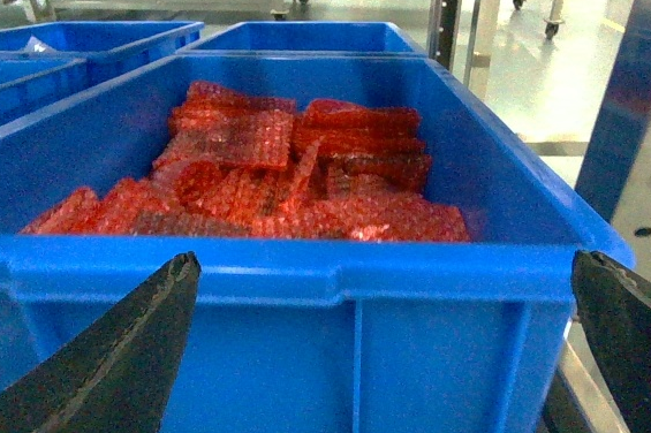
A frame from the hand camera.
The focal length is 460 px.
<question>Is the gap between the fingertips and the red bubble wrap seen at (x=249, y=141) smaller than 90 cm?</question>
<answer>yes</answer>
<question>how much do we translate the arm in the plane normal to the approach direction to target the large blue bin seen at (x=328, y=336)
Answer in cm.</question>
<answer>left by 1.5; down by 8.6</answer>
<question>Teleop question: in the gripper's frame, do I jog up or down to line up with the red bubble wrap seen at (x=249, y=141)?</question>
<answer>down</answer>
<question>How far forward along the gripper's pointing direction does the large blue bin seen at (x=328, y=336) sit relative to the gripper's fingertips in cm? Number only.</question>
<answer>5.4</answer>
